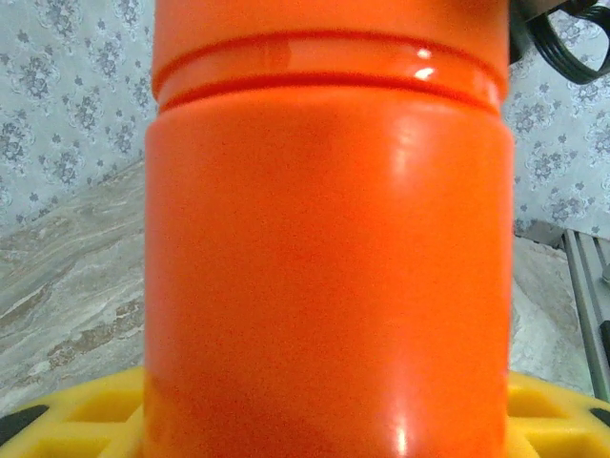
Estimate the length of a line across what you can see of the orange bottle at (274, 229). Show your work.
True size ≈ 5.3 cm
Edge pixels: (146, 229), (510, 229)
Apparent size = 510 − 146 = 364 px
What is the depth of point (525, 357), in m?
0.420
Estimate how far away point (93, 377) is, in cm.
34.5
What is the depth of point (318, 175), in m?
0.043
